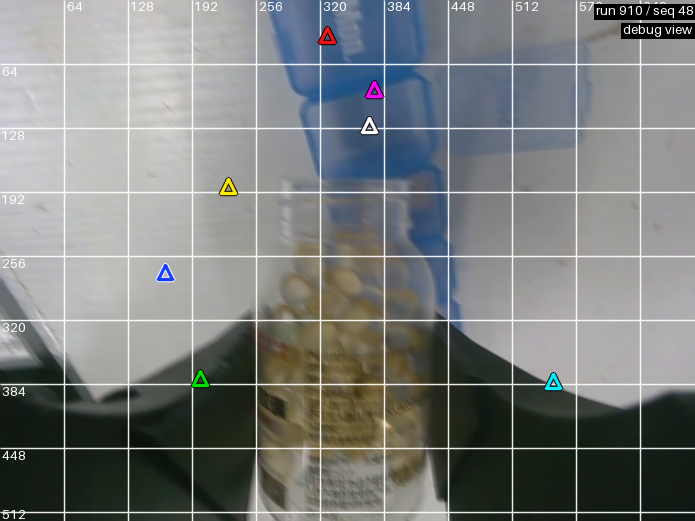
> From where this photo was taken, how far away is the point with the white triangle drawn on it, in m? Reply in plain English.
I'd estimate 0.127 metres.
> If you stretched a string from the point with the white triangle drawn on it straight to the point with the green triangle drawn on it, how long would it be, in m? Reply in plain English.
About 0.086 metres.
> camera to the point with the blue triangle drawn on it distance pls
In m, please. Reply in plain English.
That's 0.180 metres.
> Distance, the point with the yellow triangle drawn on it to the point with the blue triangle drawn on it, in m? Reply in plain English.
About 0.051 metres apart.
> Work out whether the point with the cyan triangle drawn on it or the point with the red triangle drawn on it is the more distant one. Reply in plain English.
The point with the cyan triangle drawn on it, it's more distant.
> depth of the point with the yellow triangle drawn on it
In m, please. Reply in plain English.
Approximately 0.159 metres.
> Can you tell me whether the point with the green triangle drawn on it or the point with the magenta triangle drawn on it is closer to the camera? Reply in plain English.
The point with the green triangle drawn on it is the nearer one.
